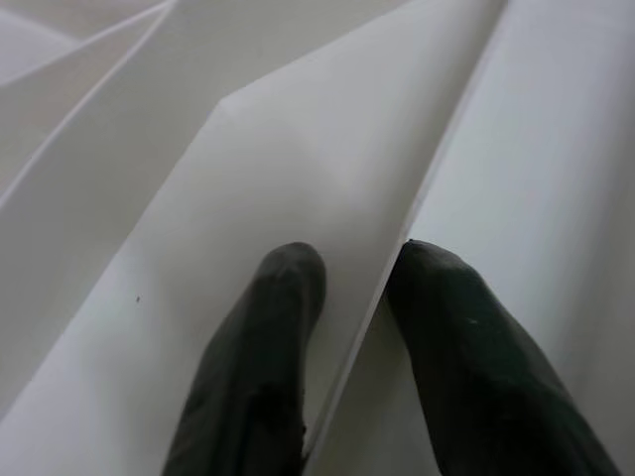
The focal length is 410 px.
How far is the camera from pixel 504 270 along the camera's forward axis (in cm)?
9.9

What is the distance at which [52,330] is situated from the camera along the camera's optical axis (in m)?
0.12

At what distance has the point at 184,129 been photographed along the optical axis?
0.14 m

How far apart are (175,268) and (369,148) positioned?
71 mm

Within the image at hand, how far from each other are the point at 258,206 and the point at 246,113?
39 mm

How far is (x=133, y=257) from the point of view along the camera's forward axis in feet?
0.42

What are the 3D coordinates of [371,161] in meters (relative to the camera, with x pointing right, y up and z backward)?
(0.015, 0.023, -0.123)

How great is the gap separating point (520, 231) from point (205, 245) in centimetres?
9.1

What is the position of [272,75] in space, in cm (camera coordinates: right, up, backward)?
(-1.8, 5.9, -14.9)

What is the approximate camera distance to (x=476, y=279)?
0.08 meters

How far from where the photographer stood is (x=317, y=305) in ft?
0.27

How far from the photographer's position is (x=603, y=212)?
0.11m

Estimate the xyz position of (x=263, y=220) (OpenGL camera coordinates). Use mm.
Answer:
(-18, 4, -125)

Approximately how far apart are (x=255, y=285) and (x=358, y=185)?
58mm

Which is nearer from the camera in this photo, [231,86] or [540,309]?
[540,309]

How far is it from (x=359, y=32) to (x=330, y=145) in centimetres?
4.8

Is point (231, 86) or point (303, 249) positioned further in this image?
point (231, 86)

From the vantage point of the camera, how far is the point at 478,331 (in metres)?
0.06

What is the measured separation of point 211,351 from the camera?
6.7cm

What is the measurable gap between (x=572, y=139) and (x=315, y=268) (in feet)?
0.29

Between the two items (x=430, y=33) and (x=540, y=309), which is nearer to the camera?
(x=540, y=309)
